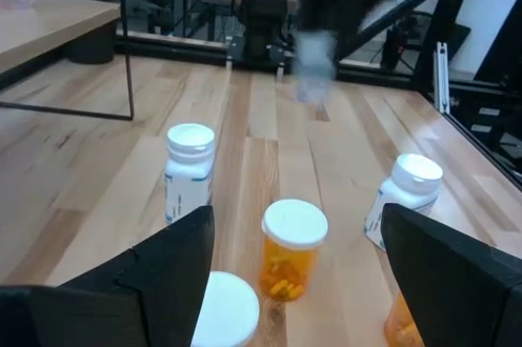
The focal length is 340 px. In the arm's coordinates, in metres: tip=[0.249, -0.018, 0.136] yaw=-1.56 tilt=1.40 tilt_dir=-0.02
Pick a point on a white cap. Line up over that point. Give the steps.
White cap: pixel (295, 220)
Going straight down, the gripper lands: below the image
Error right in the image ≈ 0.021 m
Error up in the image ≈ 0.096 m
Image right, in the arm's axes = (cos(yaw), sin(yaw)) = (cos(-1.56), sin(-1.56)) = (0.011, -1.000)
Image up, in the arm's axes = (-sin(yaw), cos(yaw)) = (1.000, 0.011)
Move = error right × image right + error up × image up = 0.021 × (0.011, -1.000) + 0.096 × (1.000, 0.011) = (0.096, -0.020) m
Target = tip + move = (0.249, -0.018) + (0.096, -0.020) = (0.345, -0.038) m
Distance to move = √(0.096² + (-0.020)²) = 0.098 m
Lined up to begin with (within 0.02 m)? 0.098 ≥ 0.02, so no
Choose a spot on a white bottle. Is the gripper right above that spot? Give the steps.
White bottle: pixel (192, 143)
Going straight down, the gripper lands: below the image
Error right in the image ≈ -0.061 m
Error up in the image ≈ 0.156 m
Image right, in the arm's axes = (cos(yaw), sin(yaw)) = (cos(-1.56), sin(-1.56)) = (0.011, -1.000)
Image up, in the arm's axes = (-sin(yaw), cos(yaw)) = (1.000, 0.011)
Move = error right × image right + error up × image up = -0.061 × (0.011, -1.000) + 0.156 × (1.000, 0.011) = (0.155, 0.063) m
Target = tip + move = (0.249, -0.018) + (0.155, 0.063) = (0.404, 0.045) m
Distance to move = √(0.155² + 0.063²) = 0.167 m
Lined up (within 0.02 m)? 0.167 ≥ 0.02, so no
